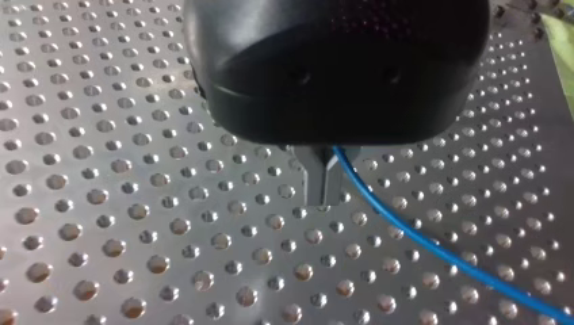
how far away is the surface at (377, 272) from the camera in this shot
19.6 cm
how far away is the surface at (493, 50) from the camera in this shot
35.2 cm
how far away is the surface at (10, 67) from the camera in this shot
22.7 cm
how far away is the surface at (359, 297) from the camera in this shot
18.6 cm
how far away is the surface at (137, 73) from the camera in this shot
24.4 cm
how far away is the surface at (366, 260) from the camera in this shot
19.8 cm
